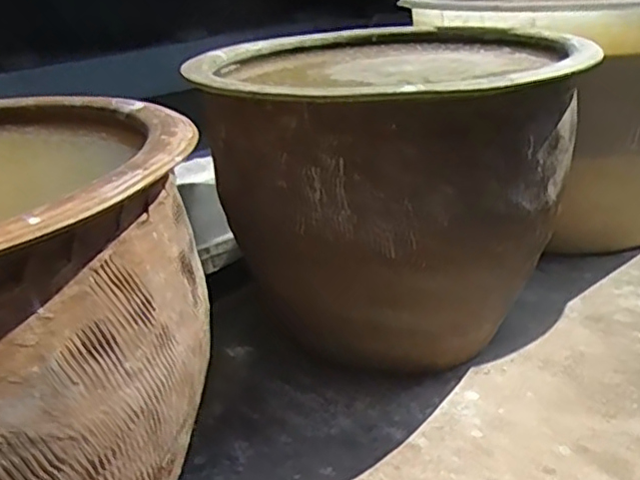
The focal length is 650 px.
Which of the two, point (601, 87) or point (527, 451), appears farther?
point (601, 87)

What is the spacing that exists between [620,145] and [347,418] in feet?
3.900

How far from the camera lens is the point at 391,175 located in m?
1.179

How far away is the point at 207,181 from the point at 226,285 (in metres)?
0.325

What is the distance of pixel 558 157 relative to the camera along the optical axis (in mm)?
1357

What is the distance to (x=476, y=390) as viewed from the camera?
5.052ft

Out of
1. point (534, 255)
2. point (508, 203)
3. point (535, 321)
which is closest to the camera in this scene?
point (508, 203)

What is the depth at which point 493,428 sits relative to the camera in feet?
4.609

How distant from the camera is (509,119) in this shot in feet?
3.858

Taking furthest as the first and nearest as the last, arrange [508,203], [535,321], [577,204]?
1. [577,204]
2. [535,321]
3. [508,203]

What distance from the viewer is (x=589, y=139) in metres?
1.923

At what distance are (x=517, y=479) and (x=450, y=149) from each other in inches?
26.01

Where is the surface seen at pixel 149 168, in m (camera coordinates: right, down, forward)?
(-0.197, -0.083, 0.766)

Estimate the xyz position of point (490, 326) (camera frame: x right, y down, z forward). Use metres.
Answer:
(0.420, 0.214, 1.591)

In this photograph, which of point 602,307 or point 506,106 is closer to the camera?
point 506,106

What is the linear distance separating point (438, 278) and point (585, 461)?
47.7cm

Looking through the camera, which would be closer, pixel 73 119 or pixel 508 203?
pixel 73 119

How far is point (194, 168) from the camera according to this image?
1919 millimetres

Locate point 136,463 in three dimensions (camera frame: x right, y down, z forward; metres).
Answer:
(-0.230, 0.281, 0.817)

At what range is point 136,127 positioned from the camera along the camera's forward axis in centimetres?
108.4

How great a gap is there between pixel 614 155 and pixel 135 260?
5.417ft

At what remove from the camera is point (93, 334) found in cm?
72.2

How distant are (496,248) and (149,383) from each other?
822 millimetres
